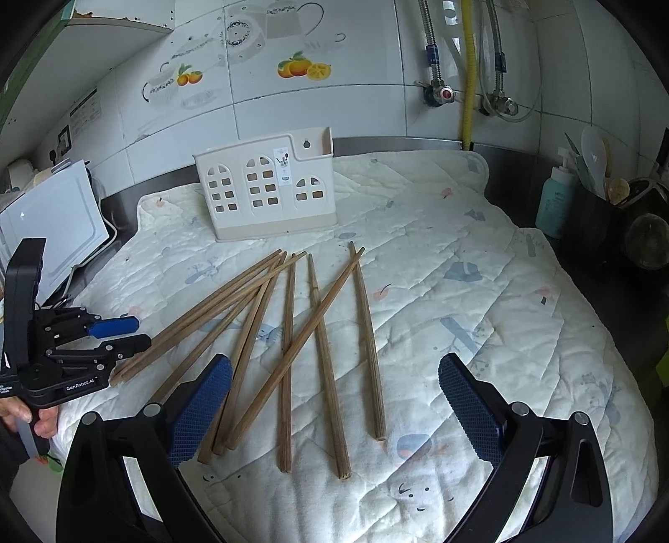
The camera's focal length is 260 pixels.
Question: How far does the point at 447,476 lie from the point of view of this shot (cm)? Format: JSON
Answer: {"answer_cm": 10.5}

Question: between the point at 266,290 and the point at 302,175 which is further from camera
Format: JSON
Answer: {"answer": "point at 302,175"}

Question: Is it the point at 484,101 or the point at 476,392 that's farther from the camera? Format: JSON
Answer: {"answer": "point at 484,101"}

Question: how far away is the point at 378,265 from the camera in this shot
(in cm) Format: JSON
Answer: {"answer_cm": 27.9}

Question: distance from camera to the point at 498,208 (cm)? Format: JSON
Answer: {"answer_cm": 39.2}

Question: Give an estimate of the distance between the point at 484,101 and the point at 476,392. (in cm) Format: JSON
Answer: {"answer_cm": 53.2}

